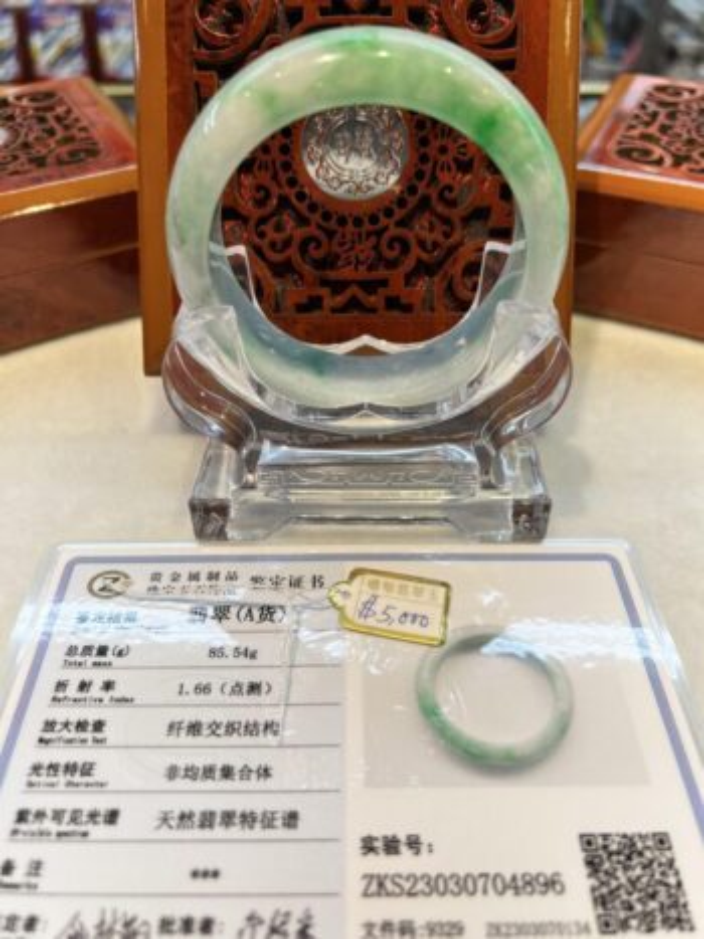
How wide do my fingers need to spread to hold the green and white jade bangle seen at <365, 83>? about 6.8 cm
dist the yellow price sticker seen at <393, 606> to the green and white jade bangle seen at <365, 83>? about 8.9 cm
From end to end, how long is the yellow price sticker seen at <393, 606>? about 2.1 cm
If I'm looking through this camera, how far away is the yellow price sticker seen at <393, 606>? about 29.2 cm
